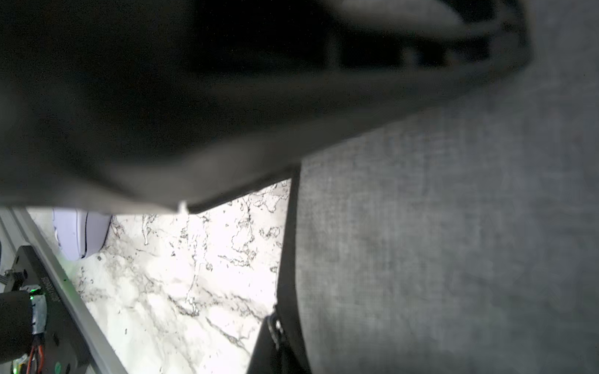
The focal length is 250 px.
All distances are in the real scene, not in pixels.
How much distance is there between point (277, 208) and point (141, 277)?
139 mm

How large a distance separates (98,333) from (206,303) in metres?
0.138

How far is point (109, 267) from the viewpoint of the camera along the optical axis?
22.0 centimetres

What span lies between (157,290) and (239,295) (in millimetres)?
82

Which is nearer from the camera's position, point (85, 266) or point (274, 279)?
point (274, 279)

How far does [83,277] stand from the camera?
236 millimetres

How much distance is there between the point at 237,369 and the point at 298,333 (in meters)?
0.096

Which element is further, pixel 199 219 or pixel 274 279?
pixel 199 219

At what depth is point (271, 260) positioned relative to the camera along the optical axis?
0.490 ft

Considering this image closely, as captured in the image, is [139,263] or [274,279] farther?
[139,263]

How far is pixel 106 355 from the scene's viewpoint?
20.0cm

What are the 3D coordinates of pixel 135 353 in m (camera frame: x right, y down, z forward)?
(-0.132, 0.125, 0.186)

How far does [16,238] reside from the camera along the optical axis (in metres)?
0.316

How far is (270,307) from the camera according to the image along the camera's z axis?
14.5 centimetres

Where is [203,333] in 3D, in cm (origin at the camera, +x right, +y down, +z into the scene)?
(-6.5, 9.3, 16.1)

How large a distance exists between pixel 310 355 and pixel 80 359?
24.9 cm

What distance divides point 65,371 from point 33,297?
8.9cm

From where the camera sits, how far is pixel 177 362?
0.166 metres

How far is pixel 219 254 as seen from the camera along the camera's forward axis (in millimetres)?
167

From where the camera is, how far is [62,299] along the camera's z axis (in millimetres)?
242

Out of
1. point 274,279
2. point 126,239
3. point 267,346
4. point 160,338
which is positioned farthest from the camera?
point 126,239

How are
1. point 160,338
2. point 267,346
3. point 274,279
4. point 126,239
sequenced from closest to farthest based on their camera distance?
1. point 267,346
2. point 274,279
3. point 160,338
4. point 126,239

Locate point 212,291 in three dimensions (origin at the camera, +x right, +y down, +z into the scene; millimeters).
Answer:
(-60, 67, 164)
